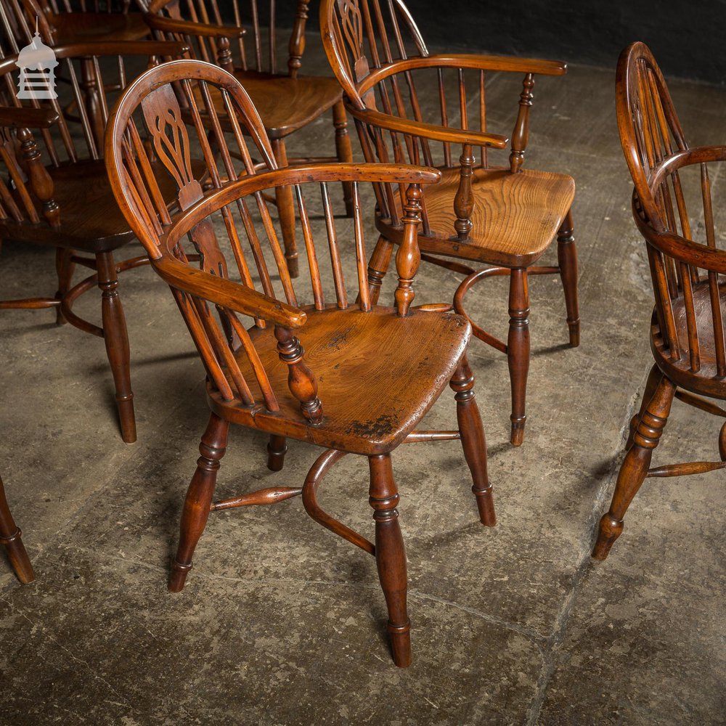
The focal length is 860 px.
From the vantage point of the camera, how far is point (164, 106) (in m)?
1.75

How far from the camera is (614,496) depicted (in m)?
1.92

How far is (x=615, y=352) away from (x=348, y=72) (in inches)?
48.1

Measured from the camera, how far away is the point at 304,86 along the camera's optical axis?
10.2 ft

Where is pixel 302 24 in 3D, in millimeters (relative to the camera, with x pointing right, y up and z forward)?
(-220, 1231, 3115)

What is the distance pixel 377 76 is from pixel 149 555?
1362 millimetres

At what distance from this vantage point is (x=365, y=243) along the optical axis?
337cm

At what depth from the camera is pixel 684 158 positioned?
1.96 metres

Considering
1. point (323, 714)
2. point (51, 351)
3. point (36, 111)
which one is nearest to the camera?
point (323, 714)

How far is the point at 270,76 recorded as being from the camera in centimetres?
323

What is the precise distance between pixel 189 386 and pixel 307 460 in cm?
52

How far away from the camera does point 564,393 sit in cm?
254

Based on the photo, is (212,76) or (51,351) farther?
(51,351)

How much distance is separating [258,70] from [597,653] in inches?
96.9

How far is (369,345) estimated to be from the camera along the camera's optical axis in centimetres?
181

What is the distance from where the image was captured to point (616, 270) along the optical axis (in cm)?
317

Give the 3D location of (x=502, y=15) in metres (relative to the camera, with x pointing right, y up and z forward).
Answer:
(0.90, 2.23, 5.49)

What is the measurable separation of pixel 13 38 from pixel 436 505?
6.87 feet

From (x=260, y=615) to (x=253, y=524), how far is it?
11.2 inches

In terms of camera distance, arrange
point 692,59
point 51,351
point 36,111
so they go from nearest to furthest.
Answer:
1. point 36,111
2. point 51,351
3. point 692,59

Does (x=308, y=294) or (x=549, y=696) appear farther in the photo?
(x=308, y=294)

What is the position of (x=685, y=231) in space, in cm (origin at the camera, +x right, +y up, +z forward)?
(74, 30, 196)

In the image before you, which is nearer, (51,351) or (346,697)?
(346,697)
